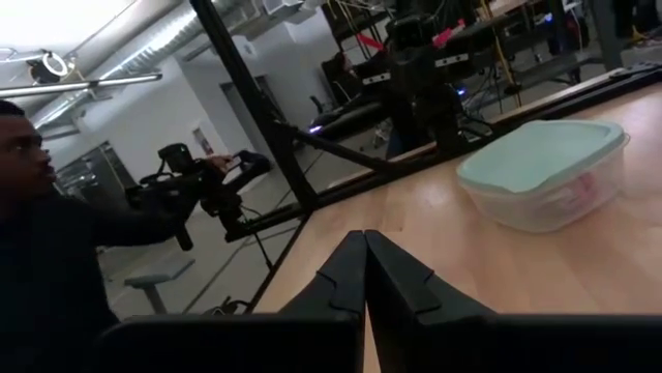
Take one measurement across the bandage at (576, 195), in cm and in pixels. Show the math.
Real span: about 4.3 cm
Edges: (562, 207), (594, 181)
Span in the image = sqrt((594 - 562)^2 + (207 - 181)^2) = 41 px
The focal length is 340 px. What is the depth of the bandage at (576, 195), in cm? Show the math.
Depth = focal length * real span / span in the image = 340 * 4.3 / 41 = 35.7 cm
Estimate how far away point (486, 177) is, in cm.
41.5
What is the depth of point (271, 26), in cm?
434.9
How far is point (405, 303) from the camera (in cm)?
6.5
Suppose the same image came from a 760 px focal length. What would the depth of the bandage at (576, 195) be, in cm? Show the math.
Depth = focal length * real span / span in the image = 760 * 4.3 / 41 = 79.7 cm
